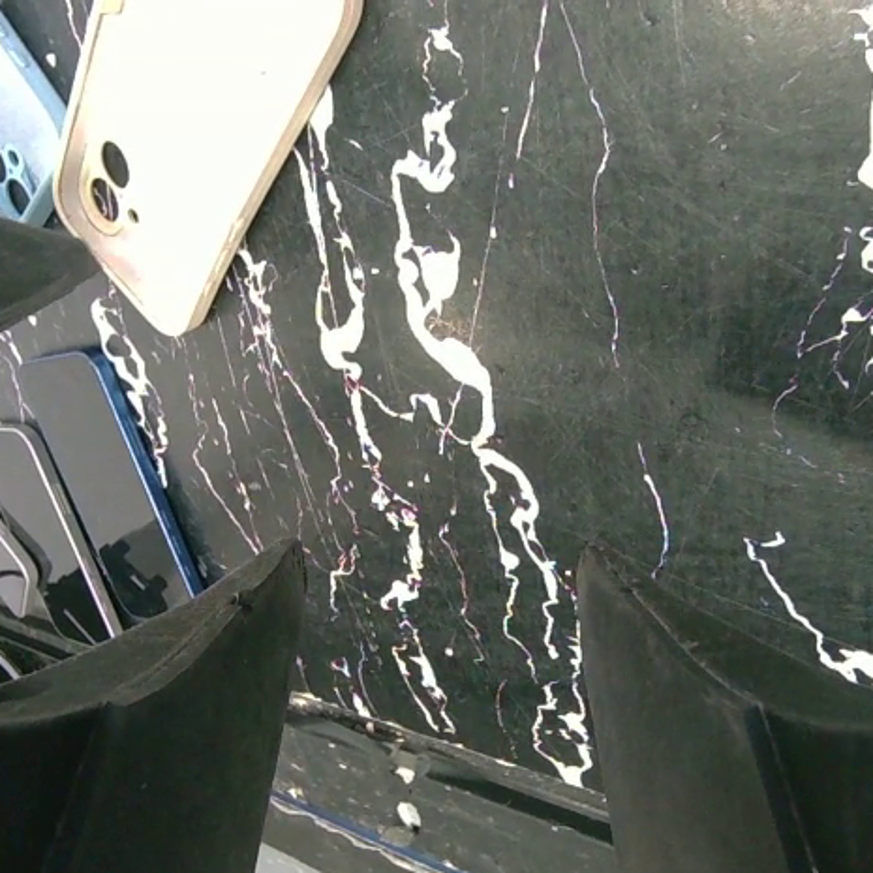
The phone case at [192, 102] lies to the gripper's left.
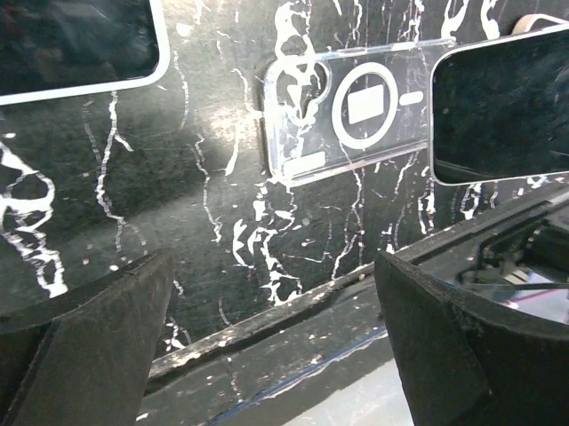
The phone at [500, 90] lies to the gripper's right.
